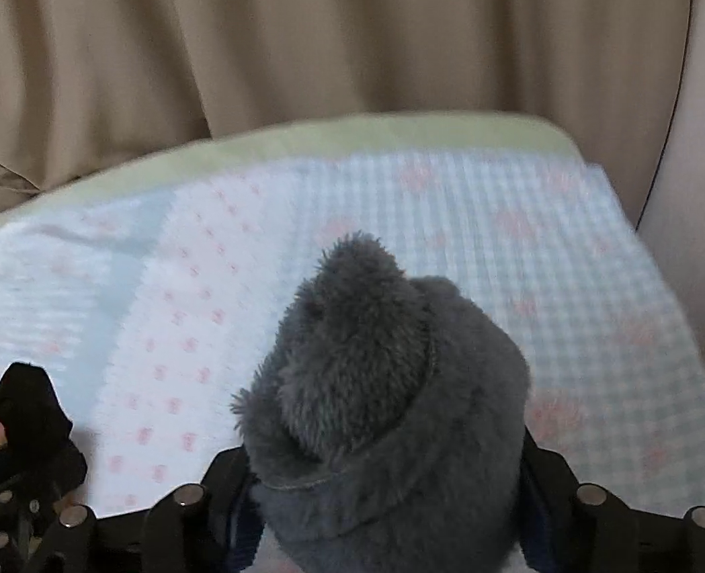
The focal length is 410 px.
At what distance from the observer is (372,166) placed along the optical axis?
17.04 inches

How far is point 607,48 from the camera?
15.55 inches

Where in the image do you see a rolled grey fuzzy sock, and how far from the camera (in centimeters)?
[386, 442], 7.0 centimeters

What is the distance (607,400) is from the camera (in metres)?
0.227

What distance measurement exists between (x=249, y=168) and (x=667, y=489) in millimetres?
521

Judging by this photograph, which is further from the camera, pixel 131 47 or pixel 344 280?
pixel 131 47

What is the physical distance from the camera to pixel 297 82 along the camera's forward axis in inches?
22.61

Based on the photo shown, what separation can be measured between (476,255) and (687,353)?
7.55 inches

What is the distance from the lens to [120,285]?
1.332 ft

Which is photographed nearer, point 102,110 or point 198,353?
point 198,353

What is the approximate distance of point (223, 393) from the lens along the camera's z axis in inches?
11.69

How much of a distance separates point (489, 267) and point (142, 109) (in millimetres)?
622

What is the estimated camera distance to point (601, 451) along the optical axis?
0.678 ft

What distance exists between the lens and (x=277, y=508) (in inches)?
3.00

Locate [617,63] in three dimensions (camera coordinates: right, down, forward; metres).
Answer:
(0.337, -0.300, 0.399)

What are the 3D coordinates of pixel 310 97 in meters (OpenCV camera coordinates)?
(-0.068, -0.291, 0.588)

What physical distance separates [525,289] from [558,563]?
0.271m

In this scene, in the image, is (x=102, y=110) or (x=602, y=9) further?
(x=102, y=110)
